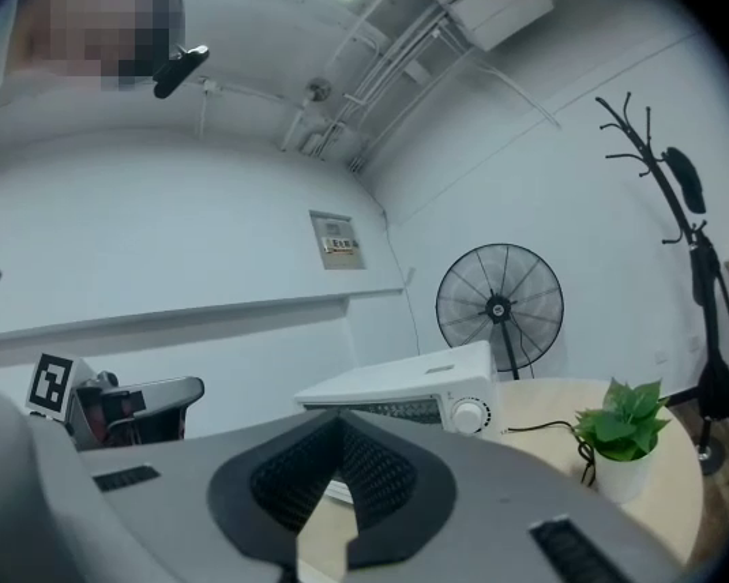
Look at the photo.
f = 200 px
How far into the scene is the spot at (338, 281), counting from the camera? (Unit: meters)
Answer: around 1.543 m
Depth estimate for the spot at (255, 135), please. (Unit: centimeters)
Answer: around 154.4 cm
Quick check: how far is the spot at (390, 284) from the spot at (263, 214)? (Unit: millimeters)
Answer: around 1223 mm
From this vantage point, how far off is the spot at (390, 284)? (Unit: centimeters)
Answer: around 191.2 cm
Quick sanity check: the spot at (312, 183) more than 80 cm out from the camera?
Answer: yes
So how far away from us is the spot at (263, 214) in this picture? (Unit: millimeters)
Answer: around 1343 mm
